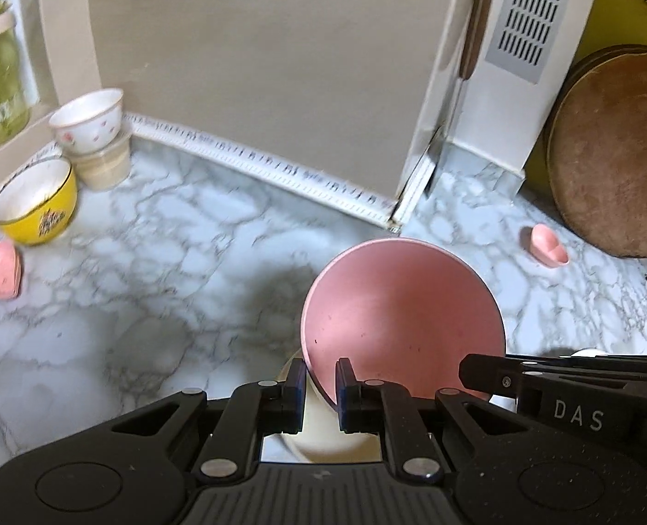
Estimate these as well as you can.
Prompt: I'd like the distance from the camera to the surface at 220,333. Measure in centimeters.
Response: 30.5cm.

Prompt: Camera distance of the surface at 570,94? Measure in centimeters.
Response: 32.7cm.

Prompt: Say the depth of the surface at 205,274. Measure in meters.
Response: 0.346m.

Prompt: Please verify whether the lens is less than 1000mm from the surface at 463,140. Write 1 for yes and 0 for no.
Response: 1

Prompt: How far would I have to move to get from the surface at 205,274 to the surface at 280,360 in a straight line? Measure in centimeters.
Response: 12.4cm.

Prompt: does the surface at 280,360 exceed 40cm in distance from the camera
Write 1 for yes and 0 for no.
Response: 0

